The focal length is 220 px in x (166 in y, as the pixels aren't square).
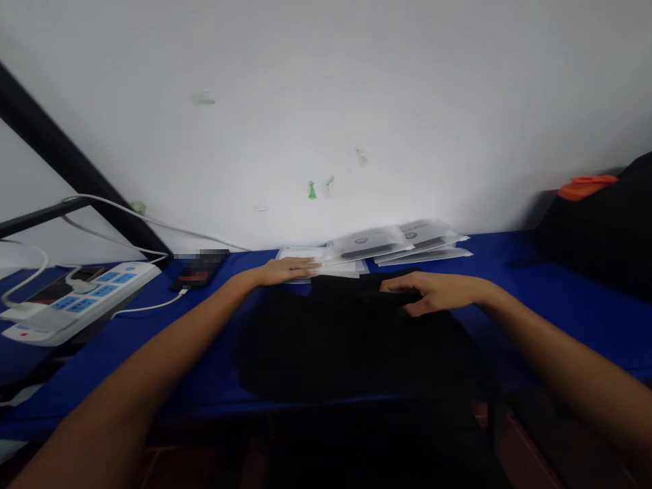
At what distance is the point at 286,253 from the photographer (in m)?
0.54

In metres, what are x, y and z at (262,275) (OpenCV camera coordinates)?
(-0.106, 0.070, 0.370)

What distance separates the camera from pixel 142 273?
49.4cm

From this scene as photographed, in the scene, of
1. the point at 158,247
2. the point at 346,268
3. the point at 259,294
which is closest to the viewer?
the point at 259,294

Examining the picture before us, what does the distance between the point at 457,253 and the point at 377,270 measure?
179 millimetres

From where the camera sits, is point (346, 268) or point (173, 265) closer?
point (346, 268)

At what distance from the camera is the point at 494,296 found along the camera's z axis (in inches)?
9.66

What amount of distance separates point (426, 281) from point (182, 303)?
448mm

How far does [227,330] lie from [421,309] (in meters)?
0.28

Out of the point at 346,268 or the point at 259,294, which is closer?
the point at 259,294

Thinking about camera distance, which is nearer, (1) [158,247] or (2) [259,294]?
(2) [259,294]

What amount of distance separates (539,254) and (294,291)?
515mm

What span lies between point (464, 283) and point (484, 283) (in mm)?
25

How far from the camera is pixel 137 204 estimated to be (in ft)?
1.55

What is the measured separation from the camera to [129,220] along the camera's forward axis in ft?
1.62

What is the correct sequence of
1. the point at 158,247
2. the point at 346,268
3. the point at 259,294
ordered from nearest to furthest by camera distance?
the point at 259,294 → the point at 346,268 → the point at 158,247

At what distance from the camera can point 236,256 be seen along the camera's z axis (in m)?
0.59

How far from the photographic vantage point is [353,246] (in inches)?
18.89

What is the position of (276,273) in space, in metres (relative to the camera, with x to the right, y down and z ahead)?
(-0.085, 0.068, 0.379)

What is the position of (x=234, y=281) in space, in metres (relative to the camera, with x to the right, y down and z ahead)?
(-0.150, 0.081, 0.364)

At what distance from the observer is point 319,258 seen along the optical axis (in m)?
0.51

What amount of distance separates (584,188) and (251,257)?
2.486 feet

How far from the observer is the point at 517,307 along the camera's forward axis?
23.9 centimetres
